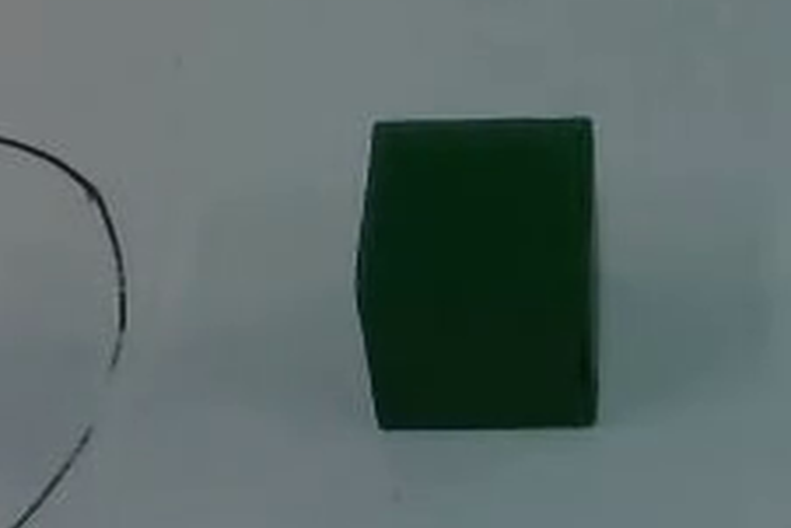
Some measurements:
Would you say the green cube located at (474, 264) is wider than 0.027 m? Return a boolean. True
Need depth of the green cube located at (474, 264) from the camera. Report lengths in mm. 436 mm
